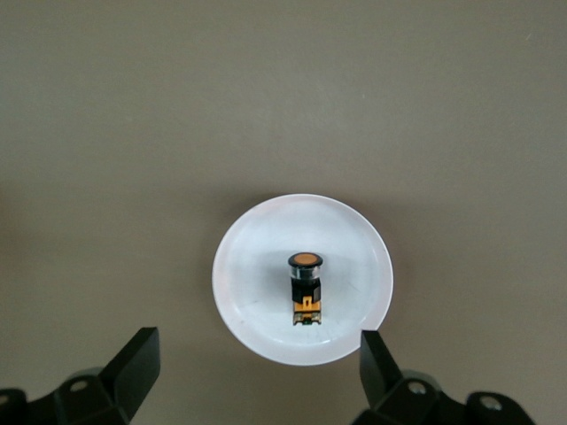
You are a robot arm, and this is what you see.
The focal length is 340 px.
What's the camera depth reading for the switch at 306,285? 334 millimeters
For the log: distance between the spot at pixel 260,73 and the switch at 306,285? 213 millimeters
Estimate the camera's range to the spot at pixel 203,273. 377 millimeters
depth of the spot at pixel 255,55 337 millimeters
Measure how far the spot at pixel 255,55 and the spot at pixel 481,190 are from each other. 264 millimeters
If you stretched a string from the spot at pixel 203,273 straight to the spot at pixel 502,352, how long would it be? 338 millimeters
